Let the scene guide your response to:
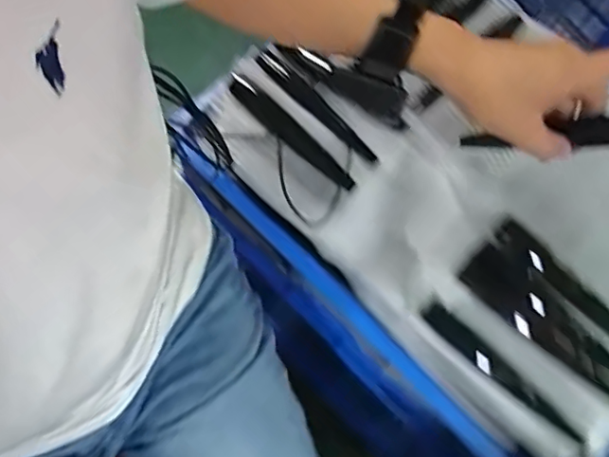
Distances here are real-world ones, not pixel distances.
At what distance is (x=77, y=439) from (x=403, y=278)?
329mm

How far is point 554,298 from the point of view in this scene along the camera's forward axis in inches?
21.40

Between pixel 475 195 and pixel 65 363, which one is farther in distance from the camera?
pixel 475 195

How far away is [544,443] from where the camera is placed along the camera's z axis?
1.731 feet

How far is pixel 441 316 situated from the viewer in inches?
21.92

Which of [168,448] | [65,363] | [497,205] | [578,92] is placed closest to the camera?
[65,363]

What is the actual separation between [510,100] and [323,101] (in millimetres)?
202

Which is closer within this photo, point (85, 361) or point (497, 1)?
point (85, 361)

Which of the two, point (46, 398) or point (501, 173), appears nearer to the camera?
point (46, 398)

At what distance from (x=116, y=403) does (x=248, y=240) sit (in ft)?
0.964

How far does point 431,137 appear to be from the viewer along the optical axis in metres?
0.587

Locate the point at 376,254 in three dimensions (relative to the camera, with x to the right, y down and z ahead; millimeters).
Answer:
(71, 26, 568)

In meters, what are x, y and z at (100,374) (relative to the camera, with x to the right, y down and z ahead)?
(-0.152, 0.109, 0.424)

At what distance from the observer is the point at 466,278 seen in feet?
1.834

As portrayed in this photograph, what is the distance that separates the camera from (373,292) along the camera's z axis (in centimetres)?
58.5

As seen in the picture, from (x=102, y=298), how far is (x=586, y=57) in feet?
1.317

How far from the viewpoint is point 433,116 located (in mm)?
585

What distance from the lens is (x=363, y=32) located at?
1.519ft

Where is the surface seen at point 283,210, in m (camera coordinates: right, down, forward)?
(-0.022, -0.020, 0.603)

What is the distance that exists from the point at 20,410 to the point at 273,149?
1.136 ft

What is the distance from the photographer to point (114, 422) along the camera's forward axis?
0.516m

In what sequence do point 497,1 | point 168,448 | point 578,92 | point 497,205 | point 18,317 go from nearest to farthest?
point 18,317 → point 578,92 → point 168,448 → point 497,205 → point 497,1

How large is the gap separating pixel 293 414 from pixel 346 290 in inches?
6.15
